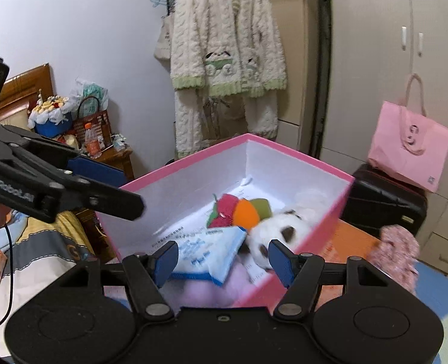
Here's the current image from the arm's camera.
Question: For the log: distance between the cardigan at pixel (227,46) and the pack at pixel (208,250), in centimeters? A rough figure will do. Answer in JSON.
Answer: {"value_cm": 84}

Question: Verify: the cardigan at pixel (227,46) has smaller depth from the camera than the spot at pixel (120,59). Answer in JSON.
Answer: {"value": true}

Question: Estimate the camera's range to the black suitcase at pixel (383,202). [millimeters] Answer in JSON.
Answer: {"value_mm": 668}

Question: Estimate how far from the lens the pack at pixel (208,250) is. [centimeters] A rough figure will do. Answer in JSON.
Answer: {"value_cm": 24}

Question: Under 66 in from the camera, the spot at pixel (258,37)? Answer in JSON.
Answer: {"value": true}

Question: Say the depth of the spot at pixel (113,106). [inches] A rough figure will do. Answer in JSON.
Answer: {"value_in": 48}

